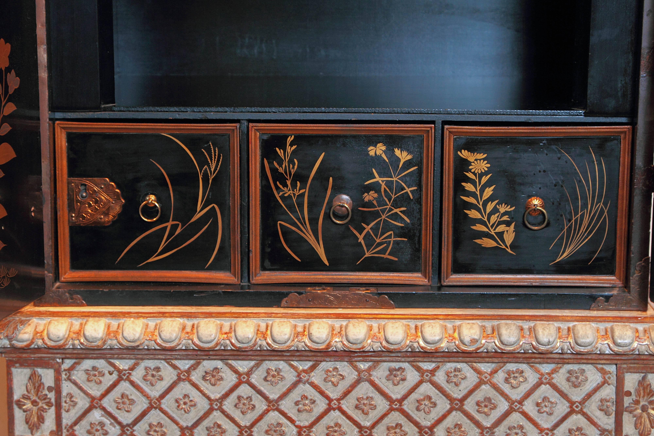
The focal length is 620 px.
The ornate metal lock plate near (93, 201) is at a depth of 85 cm.
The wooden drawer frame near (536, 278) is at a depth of 85 cm.
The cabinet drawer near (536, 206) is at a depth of 83 cm.
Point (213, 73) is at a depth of 105 cm.
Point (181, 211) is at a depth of 85 cm.
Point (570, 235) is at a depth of 85 cm.
